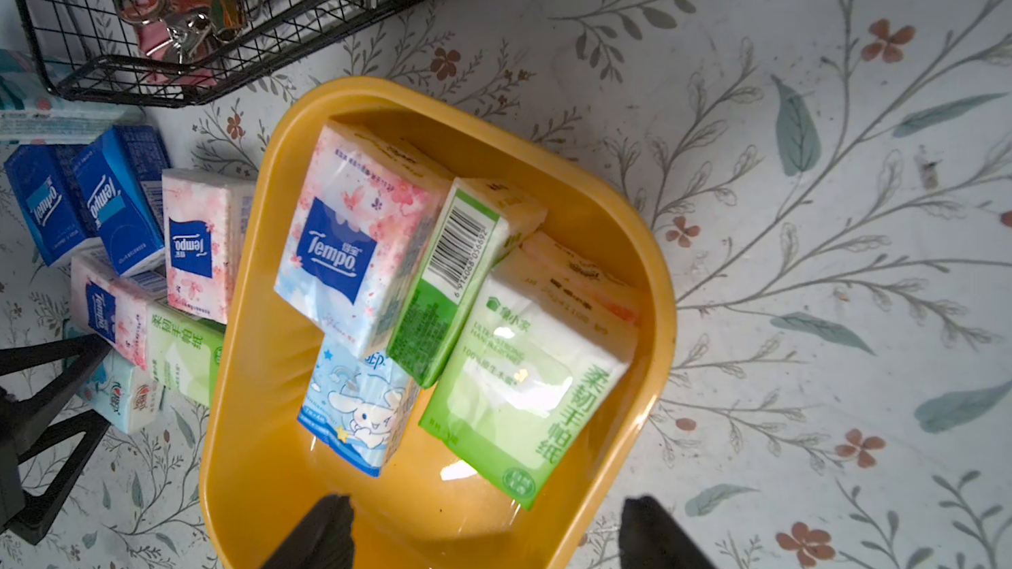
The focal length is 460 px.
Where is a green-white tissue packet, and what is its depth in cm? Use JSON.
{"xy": [541, 359], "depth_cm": 15.4}
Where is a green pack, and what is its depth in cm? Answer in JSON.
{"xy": [491, 214], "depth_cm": 16.3}
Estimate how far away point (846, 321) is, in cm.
18.0
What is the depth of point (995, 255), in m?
0.16
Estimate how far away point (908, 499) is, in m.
0.18
